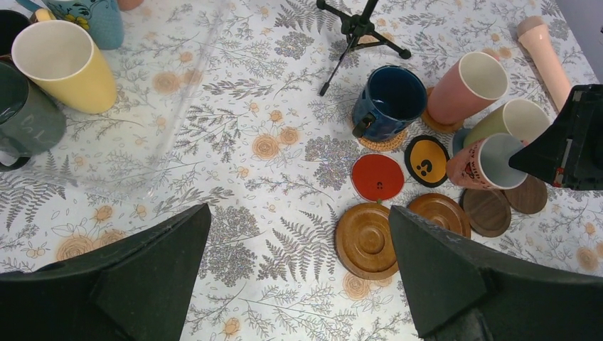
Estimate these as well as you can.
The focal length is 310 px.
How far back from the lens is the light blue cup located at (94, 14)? Maybe 0.393 m.
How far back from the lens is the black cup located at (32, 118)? Maybe 0.348 m.
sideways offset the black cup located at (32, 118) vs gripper For the black cup located at (32, 118): 0.309 m to the left.
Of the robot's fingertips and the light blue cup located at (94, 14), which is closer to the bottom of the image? The robot's fingertips are nearer the bottom of the image than the light blue cup located at (94, 14).
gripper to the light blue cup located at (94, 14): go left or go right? Confirmed: left.
